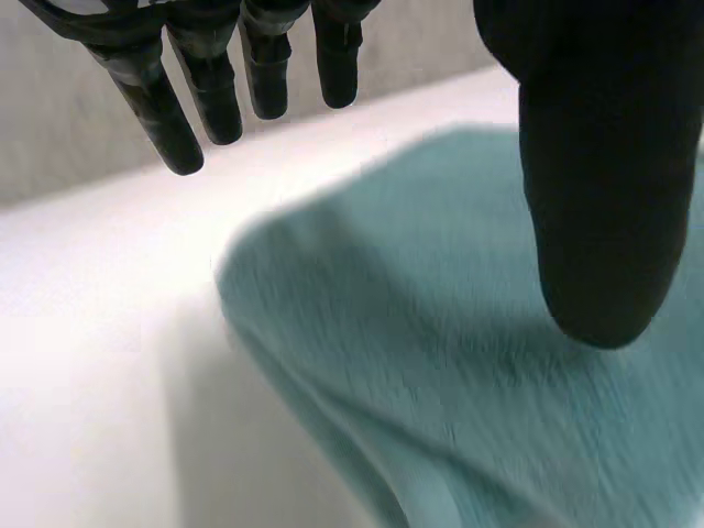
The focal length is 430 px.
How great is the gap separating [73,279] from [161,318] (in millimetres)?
124

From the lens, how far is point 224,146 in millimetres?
611

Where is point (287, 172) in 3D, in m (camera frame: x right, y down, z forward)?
(-0.074, -0.107, 0.486)

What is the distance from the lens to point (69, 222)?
46.2 cm

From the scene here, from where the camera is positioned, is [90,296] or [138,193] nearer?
[90,296]

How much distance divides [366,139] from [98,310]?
1.216 ft

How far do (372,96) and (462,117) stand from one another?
7.55 inches

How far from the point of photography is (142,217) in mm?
437

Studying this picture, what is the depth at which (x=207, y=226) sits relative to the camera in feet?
1.28

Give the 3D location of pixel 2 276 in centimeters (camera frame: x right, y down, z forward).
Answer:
(-30.7, 0.8, 37.5)

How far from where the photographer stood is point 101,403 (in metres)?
0.23

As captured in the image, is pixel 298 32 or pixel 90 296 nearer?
pixel 90 296

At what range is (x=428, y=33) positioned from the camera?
2.295ft

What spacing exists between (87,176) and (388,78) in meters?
0.47

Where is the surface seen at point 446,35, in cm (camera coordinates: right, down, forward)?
(15.5, -38.7, 71.5)

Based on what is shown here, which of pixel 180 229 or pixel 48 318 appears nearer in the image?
pixel 48 318

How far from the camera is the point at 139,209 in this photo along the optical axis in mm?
461

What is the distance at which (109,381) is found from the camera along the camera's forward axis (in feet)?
0.78

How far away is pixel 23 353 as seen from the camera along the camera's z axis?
0.27 m

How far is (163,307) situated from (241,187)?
0.21 meters

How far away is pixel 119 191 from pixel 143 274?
0.25m

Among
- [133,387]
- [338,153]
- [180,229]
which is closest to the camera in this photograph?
[133,387]

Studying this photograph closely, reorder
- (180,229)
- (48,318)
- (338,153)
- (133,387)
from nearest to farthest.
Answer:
(133,387) → (48,318) → (180,229) → (338,153)
